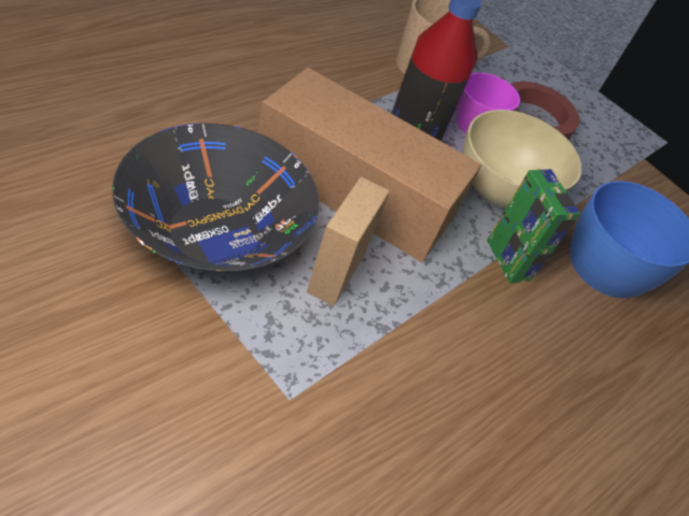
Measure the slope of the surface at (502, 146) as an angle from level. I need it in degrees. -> 52
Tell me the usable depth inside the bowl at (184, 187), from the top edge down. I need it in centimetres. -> 5
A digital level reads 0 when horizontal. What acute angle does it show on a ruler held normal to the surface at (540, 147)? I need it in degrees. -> 21
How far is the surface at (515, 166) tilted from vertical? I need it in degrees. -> 50
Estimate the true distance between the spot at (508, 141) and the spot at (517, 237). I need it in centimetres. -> 17
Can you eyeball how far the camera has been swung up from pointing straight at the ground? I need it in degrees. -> 41
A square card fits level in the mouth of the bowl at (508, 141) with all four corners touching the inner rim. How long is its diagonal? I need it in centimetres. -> 13
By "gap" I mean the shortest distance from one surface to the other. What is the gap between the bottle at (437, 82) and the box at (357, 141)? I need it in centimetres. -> 5
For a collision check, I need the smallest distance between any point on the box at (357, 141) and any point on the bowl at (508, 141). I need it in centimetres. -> 2
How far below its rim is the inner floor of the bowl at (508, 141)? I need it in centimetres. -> 6
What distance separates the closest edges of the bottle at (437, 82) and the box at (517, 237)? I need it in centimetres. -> 13
